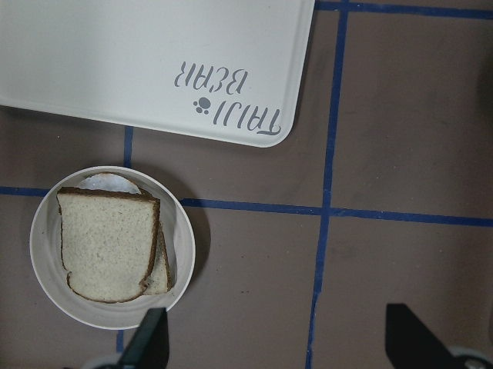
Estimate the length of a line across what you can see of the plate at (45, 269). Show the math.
Real size ≈ 19.9 cm
Edges: (40, 284), (182, 208)
Size in the image = √((182 − 40)² + (284 − 208)²) = 161 px
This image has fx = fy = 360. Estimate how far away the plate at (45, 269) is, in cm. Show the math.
Distance from the camera = focal length × real size / size in the image = 360 × 19.9 / 161 = 44.5 cm
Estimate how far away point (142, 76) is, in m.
0.425
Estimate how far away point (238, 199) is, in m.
0.438
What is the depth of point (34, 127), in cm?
43.9
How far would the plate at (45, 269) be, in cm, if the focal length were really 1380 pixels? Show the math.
Distance from the camera = focal length × real size / size in the image = 1380 × 19.9 / 161 = 170.6 cm
